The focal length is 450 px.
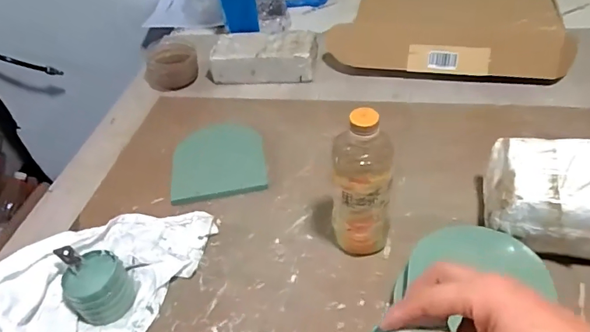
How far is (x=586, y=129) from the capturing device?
0.714 metres

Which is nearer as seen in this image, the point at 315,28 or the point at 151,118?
the point at 151,118

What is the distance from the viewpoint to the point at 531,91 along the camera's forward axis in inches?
32.10

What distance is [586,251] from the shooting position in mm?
526

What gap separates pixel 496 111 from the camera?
791 mm

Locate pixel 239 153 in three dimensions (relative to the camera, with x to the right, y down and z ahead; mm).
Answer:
(-91, -20, 739)

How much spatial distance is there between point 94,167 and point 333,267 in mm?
489

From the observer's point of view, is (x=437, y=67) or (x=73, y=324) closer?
(x=73, y=324)

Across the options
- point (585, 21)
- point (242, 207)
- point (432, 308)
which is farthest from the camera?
point (585, 21)

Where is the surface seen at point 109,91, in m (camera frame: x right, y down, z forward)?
(-0.613, -0.246, 1.502)

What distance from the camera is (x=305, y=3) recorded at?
1.177 m

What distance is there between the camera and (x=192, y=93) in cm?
96.4

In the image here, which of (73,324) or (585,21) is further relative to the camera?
(585,21)

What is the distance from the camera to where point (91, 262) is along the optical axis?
1.810 ft

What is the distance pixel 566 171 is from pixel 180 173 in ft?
1.715

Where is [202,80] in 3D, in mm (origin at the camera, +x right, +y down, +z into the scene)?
(-196, -181, 963)

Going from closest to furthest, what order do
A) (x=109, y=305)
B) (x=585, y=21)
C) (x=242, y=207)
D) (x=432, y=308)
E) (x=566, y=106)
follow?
(x=432, y=308)
(x=109, y=305)
(x=242, y=207)
(x=566, y=106)
(x=585, y=21)

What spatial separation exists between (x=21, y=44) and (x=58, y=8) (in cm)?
15.1

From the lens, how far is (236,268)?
23.22 inches

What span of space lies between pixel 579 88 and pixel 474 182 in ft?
1.079

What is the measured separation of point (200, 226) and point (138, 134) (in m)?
0.304

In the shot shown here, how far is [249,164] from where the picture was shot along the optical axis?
0.735 metres

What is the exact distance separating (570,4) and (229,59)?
32.68 inches
